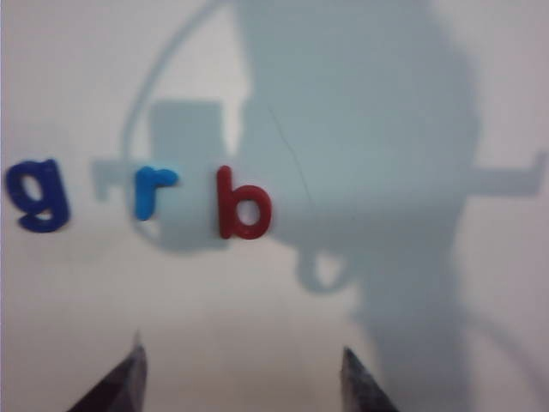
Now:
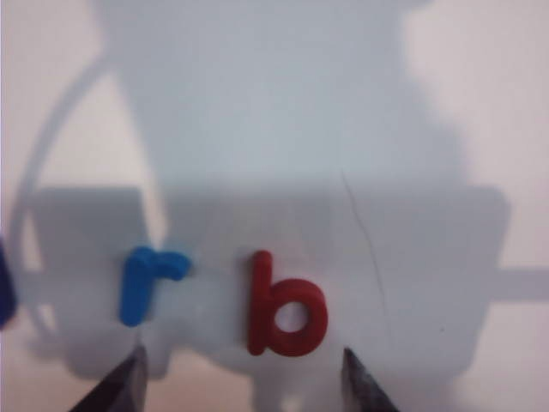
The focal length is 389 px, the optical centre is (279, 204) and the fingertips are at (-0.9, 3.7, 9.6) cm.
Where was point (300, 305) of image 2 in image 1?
[253, 204]
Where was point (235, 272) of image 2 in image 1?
[208, 182]
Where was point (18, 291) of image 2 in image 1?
[71, 201]
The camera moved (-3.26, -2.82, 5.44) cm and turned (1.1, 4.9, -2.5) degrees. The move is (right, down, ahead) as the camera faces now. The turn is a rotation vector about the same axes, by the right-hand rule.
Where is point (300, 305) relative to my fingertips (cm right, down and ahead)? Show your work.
Match in image 1: (253, 204)
Lens distortion: small
Corrected for the turn = (253, 204) rotated by (-1.1, -4.9, 2.5) degrees = (219, 210)
Shift in y = 210 - 305 = -95 px
Pixels from centre = 210 - 204 = 6 px
Depth = (focal length × move down - pixels from centre × move ahead) / shift = (389 × (-2.82) - 6 × 5.44) / (-95) = (-1096.98 - 32.64) / (-95) = -1129.62 / (-95) = 11.9 cm
Right of the camera = (x - centre x) × depth / focal length = (300 - 279) × 11.9 / 389 = 0.6 cm
Down from the camera = (y - centre y) × depth / focal length = (305 - 204) × 11.9 / 389 = 3.1 cm
From the fingertips = (right, down, depth) - fingertips = (0.6, 3.1, 11.9) - (-0.9, 3.7, 9.6) = (1.5, -0.6, 2.3) cm
If I closed now, would that point be between the fingertips? no
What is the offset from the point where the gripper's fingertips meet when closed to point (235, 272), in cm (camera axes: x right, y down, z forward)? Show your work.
Match in image 1: (208, 182)
Lens distortion: small
Corrected for the turn = (208, 182) rotated by (-1.1, -4.9, 2.5) degrees = (174, 185)
Shift in y = 185 - 272 = -87 px
Pixels from centre = 185 - 204 = -19 px
Depth = (focal length × move down - pixels from centre × move ahead) / shift = (389 × (-2.82) - (-19) × 5.44) / (-87) = (-1096.98 - (-103.36)) / (-87) = -993.62 / (-87) = 11.4 cm
Right of the camera = (x - centre x) × depth / focal length = (235 - 279) × 11.4 / 389 = -1.3 cm
Down from the camera = (y - centre y) × depth / focal length = (272 - 204) × 11.4 / 389 = 2.0 cm
From the fingertips = (right, down, depth) - fingertips = (-1.3, 2.0, 11.4) - (-0.9, 3.7, 9.6) = (-0.4, -1.7, 1.8) cm
If I closed now, would that point be between the fingertips? no
